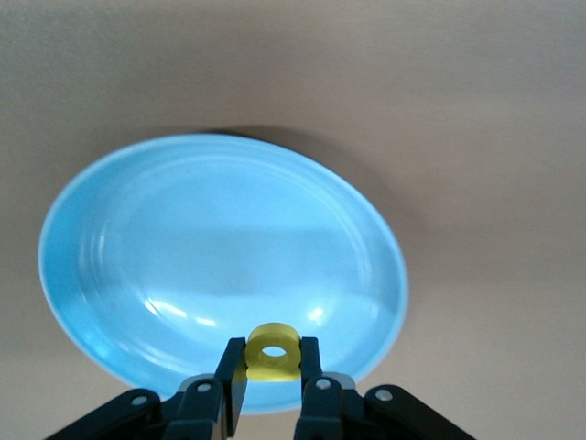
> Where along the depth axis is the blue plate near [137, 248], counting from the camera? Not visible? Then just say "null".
approx. 201 mm
